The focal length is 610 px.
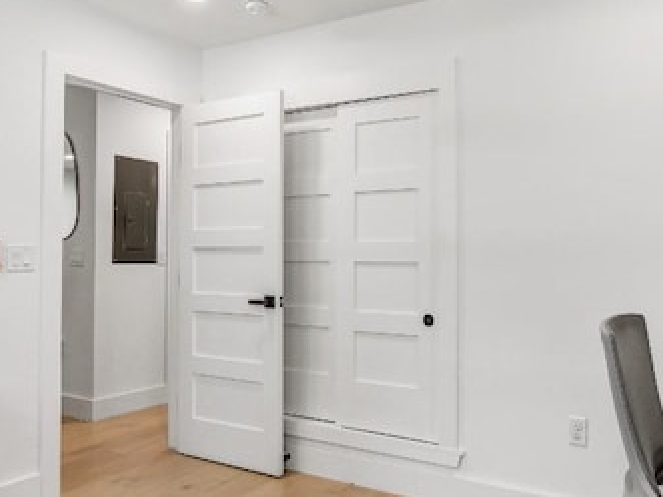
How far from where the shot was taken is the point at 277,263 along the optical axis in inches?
133

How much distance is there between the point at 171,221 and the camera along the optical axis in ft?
12.9

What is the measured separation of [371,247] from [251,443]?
1306 millimetres

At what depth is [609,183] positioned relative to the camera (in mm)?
2535

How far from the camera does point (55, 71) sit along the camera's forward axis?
316cm

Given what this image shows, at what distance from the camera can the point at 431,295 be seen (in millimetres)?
2993

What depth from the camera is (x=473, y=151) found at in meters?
2.89

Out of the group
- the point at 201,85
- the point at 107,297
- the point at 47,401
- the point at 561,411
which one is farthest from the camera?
the point at 107,297

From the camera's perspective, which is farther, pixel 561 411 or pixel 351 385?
pixel 351 385

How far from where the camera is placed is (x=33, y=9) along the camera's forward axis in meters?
3.09

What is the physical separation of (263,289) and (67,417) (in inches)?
88.6

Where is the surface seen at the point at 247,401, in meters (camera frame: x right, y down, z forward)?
(-0.46, 0.87, 3.51)

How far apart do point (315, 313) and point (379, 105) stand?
1.20m

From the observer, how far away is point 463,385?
114 inches

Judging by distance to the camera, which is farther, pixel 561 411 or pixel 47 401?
pixel 47 401

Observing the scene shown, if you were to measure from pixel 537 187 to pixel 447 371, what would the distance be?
0.98 meters

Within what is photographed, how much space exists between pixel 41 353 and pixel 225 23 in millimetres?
1979

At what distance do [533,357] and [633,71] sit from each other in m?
1.32

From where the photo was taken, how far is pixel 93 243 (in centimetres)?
468

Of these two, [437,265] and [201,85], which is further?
[201,85]

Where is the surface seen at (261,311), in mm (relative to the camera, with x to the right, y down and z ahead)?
(-373, 352, 3443)

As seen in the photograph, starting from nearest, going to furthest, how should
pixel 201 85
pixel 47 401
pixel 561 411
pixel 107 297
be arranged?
1. pixel 561 411
2. pixel 47 401
3. pixel 201 85
4. pixel 107 297

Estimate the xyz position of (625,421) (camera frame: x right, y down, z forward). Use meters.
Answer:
(0.73, 0.43, 1.44)
